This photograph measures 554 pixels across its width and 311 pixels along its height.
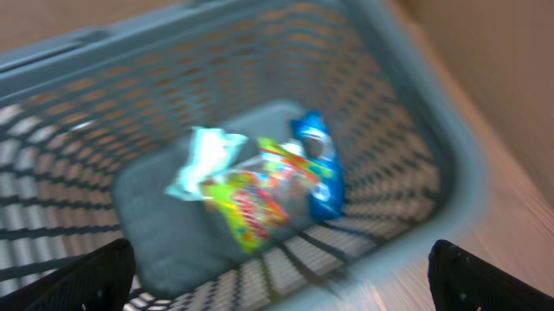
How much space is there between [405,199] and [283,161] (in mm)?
207

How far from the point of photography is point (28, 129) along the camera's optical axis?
288 mm

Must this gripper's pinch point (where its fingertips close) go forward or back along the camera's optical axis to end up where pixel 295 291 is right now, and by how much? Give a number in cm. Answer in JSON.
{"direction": "forward", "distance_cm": 13.0}

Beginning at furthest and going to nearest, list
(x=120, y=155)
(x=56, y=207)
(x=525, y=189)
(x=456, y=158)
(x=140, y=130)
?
(x=525, y=189), (x=120, y=155), (x=140, y=130), (x=56, y=207), (x=456, y=158)

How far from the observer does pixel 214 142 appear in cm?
45.2

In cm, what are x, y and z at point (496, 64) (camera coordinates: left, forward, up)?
(-41.9, 53.3, 17.7)

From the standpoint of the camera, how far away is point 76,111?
0.311 metres

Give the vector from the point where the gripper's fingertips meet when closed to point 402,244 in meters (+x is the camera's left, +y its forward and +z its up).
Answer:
(-0.100, 0.127, -0.036)

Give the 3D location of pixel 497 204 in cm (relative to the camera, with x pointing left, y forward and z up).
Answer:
(-41.5, 52.7, -9.1)

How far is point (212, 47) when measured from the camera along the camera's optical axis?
0.319 metres

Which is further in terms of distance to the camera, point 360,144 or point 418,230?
point 360,144

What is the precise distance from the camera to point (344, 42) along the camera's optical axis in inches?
12.94

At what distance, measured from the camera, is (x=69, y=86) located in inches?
10.89

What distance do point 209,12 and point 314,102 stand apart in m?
0.236

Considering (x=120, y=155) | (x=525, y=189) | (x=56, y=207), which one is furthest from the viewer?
(x=525, y=189)

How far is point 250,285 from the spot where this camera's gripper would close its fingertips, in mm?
236

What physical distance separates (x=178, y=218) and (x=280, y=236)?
165mm

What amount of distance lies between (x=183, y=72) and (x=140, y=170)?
0.211 m

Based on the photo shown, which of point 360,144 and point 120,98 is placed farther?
point 360,144

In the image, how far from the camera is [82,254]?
32.9cm

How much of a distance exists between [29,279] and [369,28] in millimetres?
402

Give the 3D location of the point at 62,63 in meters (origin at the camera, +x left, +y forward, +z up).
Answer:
(0.194, 0.250, 0.084)

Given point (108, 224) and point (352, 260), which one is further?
point (108, 224)

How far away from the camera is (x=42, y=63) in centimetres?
24.4

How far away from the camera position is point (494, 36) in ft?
1.695

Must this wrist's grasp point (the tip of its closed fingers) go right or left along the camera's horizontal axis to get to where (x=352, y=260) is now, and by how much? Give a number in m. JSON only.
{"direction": "right", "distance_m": 0.063}

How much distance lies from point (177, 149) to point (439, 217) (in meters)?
0.395
